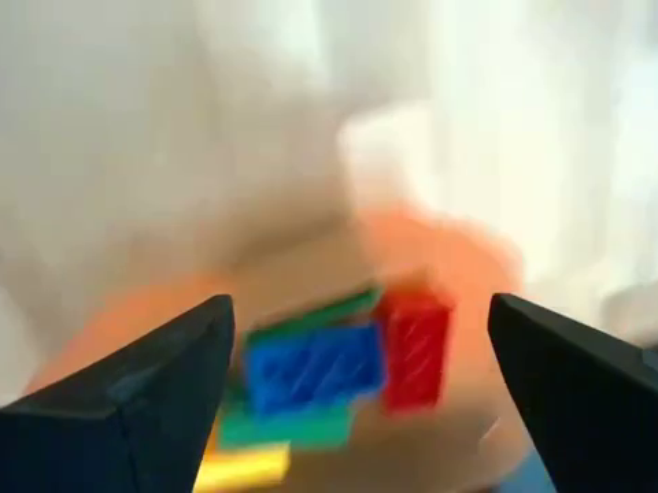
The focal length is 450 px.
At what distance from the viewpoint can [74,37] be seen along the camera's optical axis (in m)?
0.161

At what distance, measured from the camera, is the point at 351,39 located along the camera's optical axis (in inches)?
7.16

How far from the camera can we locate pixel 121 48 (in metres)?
0.165

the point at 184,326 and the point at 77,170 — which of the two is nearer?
the point at 184,326

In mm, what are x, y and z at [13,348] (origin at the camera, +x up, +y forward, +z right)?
(-47, 201, -145)

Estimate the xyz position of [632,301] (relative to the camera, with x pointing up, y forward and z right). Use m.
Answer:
(-0.034, 0.275, 0.187)

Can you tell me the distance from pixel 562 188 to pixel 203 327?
0.212 m

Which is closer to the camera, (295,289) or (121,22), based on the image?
(121,22)

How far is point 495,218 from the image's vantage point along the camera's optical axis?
0.230 metres

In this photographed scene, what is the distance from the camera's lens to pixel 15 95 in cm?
16.4

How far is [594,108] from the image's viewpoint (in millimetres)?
218

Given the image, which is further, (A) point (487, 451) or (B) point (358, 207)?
(A) point (487, 451)

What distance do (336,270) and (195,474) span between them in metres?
0.145

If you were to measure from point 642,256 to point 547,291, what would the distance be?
62 millimetres

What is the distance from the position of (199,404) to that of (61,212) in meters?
0.140

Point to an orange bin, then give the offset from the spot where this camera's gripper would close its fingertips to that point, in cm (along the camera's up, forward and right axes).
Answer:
[462,274], offset (0.4, 13.0, 6.2)

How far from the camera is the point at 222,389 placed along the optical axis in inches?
3.74

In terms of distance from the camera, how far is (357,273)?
0.225 m
